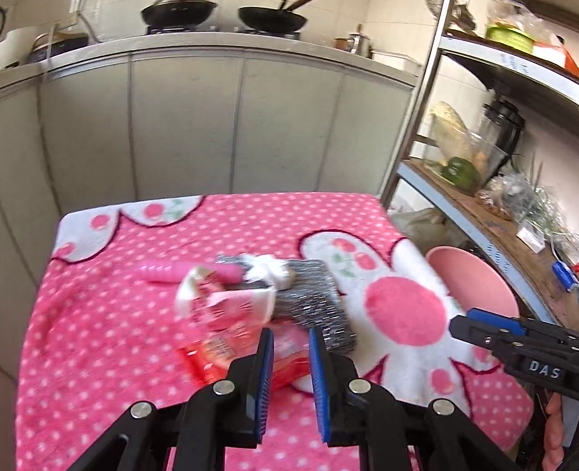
Is point (230,141) further back in the scene than point (441,337)? Write 1 for yes and 0 for no.
1

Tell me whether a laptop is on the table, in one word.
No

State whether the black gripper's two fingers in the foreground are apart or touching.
The gripper's two fingers are apart.

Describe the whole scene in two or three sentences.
A table covered with a pink and white dotted cloth holds a small pile of items, including red, pink, white and dark grey pieces. Black gripper fingers reach in from the bottom of the view. Behind the table is a curved counter with dark pans on it, and a shelving unit with kitchen items stands on the right.

How much distance separates the camera from point (364,367)? Roughly is fine.
0.23 m

Depth to the pink dotted fleece cloth at pixel (96,343), please. Roughly is fine.
0.19 m

